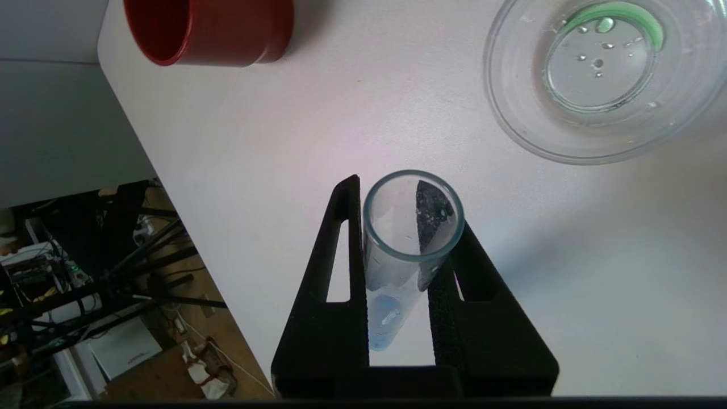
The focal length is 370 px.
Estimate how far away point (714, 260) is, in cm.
17.4
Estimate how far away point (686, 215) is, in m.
0.177
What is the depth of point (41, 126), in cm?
55.7
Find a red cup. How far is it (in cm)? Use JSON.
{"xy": [207, 28], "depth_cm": 22.3}
